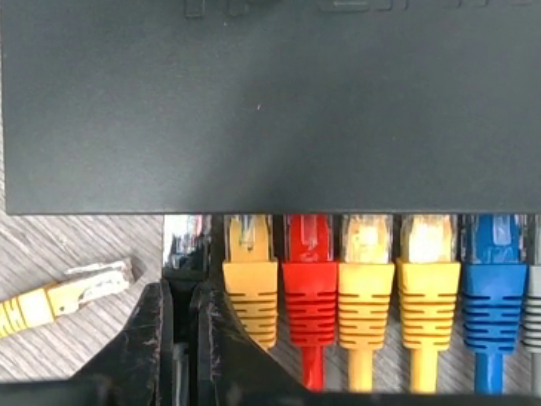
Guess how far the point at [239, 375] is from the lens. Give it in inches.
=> around 3.5 inches
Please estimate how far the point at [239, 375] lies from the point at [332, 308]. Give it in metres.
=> around 0.058 metres
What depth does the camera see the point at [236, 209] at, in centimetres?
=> around 13.1 centimetres
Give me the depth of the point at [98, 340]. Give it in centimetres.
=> around 15.8 centimetres
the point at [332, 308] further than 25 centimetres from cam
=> no
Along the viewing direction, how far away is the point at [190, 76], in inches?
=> around 5.1 inches
